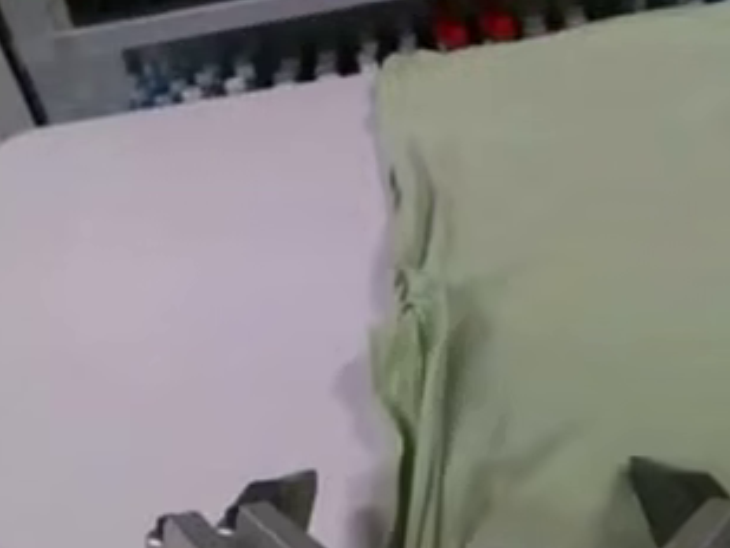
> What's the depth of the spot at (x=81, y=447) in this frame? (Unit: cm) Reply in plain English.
The camera is separated from the spot at (x=81, y=447) by 31.8 centimeters.
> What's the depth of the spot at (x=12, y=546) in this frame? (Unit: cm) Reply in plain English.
The camera is separated from the spot at (x=12, y=546) by 28.6 centimeters.
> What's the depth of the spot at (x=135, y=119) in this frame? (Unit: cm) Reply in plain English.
The camera is separated from the spot at (x=135, y=119) by 58.8 centimeters.
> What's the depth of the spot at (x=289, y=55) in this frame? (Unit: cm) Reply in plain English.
The camera is separated from the spot at (x=289, y=55) by 144.5 centimeters.
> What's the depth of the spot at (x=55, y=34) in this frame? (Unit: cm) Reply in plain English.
The camera is separated from the spot at (x=55, y=34) by 126.8 centimeters.
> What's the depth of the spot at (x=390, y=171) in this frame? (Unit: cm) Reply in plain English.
The camera is separated from the spot at (x=390, y=171) by 44.3 centimeters.
